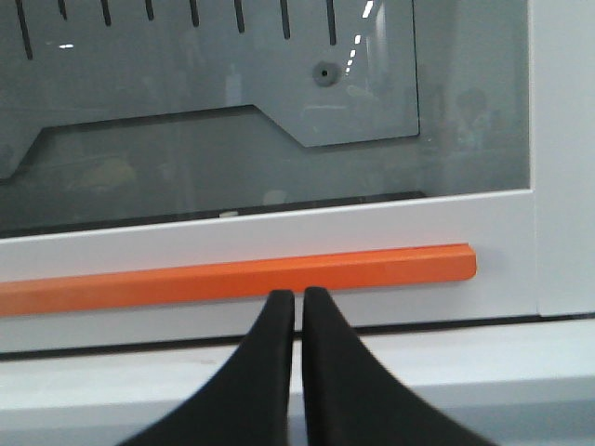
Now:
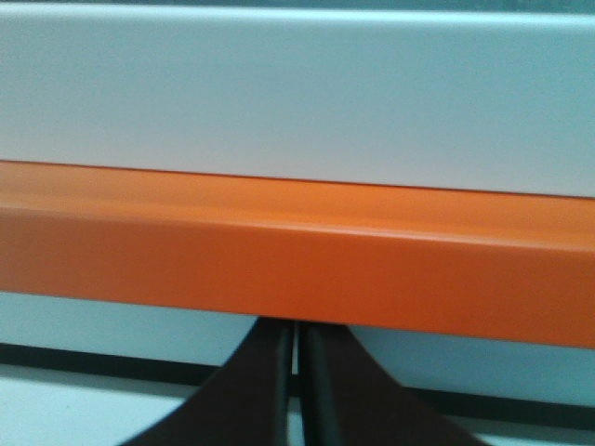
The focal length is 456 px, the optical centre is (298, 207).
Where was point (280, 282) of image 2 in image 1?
[268, 272]
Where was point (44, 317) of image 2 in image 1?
[182, 314]
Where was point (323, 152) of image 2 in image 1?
[277, 238]
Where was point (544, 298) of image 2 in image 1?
[332, 265]
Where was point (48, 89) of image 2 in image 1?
[198, 230]
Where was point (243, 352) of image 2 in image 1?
on the gripper
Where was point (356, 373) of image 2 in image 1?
on the gripper
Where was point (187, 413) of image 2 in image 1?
on the gripper
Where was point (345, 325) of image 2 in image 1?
on the gripper
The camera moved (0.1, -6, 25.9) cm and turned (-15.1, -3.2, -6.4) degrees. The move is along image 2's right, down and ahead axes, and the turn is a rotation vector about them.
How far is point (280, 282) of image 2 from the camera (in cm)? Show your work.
In image 1: (268, 272)
Lens distortion: small
Without the rotation = (268, 272) rotated by (15.1, 3.2, 6.4) degrees = (293, 149)
Parallax in y = 149 - 282 = -133 px
Pixels from centre = 149 - 207 = -58 px
Depth = (focal length * move down - pixels from centre * move ahead) / parallax = (456 * (-6) - (-58) * 25.9) / (-133) = (-2736 - (-1502.2)) / (-133) = -1233.8 / (-133) = 9.3 cm
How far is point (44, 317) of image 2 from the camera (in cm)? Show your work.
In image 1: (182, 314)
Lens distortion: small
Without the rotation = (182, 314) rotated by (15.1, 3.2, 6.4) degrees = (207, 180)
Parallax in x = 207 - 44 = 163 px
Pixels from centre = 207 - 298 = -91 px
Depth = (focal length * move right - pixels from centre * move ahead) / parallax = (456 * 0.1 - (-91) * 25.9) / 163 = (45.6 - (-2356.9)) / 163 = 2402.5 / 163 = 14.7 cm
